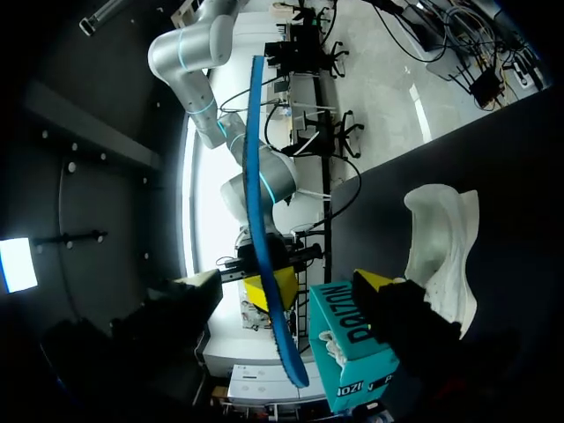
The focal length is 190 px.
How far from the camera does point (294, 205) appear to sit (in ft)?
10.944

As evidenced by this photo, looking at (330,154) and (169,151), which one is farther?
(169,151)

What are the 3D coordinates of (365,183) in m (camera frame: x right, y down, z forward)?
(0.252, -0.075, 0.542)

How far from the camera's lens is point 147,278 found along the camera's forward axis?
2.578m

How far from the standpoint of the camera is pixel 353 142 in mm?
2166

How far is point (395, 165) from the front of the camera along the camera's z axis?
37.6cm

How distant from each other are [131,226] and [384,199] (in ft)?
11.530

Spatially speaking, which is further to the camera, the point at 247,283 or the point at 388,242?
the point at 388,242

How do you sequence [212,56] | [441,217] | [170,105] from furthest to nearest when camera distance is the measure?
[170,105] > [212,56] > [441,217]

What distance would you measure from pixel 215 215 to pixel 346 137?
257.5 cm

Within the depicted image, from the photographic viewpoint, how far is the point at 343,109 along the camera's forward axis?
234.6cm

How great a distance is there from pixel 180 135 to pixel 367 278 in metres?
3.813

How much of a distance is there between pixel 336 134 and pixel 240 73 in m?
2.767

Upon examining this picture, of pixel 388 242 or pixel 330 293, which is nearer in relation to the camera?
pixel 388 242

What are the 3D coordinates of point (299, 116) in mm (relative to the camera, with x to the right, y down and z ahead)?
(221, -1400, 2617)

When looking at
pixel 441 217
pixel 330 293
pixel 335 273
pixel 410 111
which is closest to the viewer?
pixel 441 217

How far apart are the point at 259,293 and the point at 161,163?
3.711 m

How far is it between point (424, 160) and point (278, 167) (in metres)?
0.301

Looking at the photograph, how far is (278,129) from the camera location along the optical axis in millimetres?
3242

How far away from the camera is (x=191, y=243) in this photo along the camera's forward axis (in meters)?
3.245

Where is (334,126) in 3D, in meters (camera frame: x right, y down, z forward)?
(0.587, -0.961, 1.997)

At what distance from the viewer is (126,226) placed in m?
2.242

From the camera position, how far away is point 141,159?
224.2 centimetres
